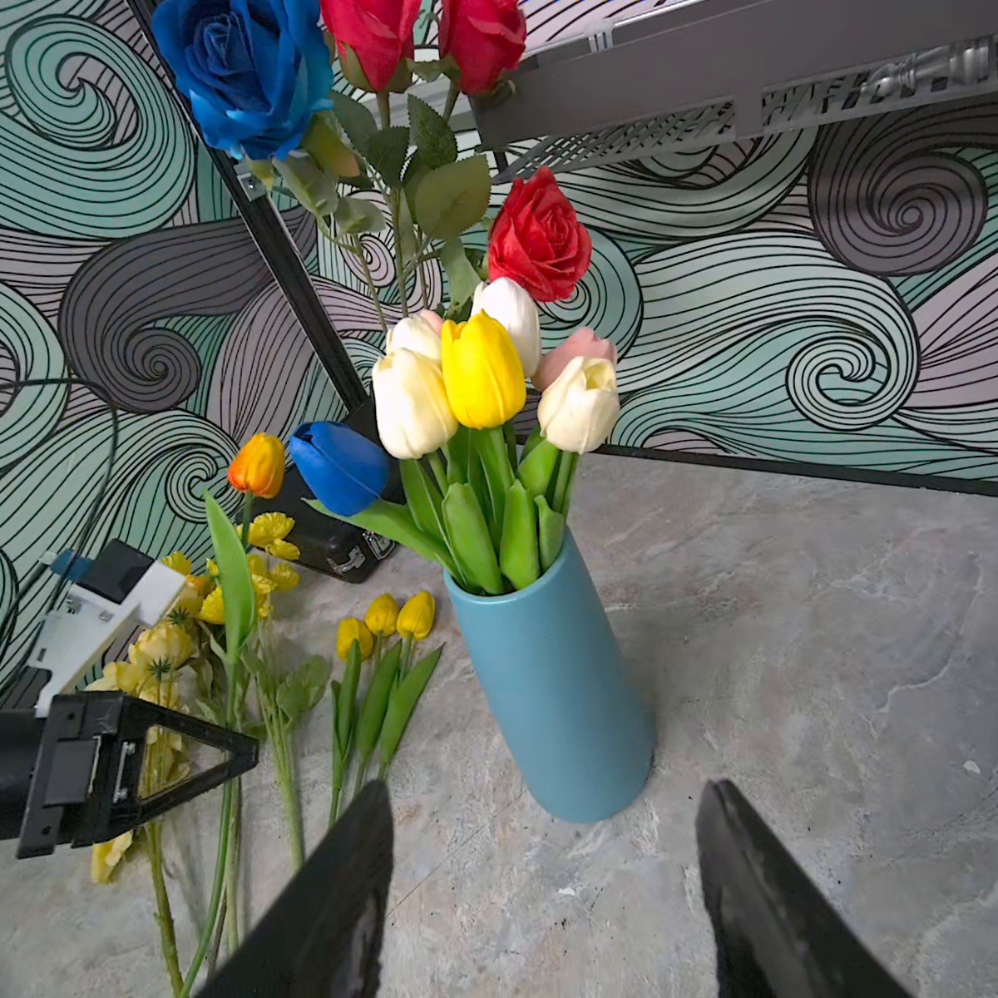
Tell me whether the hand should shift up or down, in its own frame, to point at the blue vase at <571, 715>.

down

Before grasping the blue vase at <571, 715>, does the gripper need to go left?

no

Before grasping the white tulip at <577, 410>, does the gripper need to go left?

no

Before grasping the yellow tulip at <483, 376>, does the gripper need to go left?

yes

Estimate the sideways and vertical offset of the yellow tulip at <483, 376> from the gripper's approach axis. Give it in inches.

left 1.0 inches, then up 1.0 inches

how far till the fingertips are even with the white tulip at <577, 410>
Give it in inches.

6.1 inches

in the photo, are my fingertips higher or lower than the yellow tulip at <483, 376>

lower

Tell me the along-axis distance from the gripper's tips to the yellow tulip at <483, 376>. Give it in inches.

6.4 inches

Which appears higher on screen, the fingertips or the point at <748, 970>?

the fingertips

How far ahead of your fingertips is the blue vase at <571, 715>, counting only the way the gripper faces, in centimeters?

17.7 centimeters

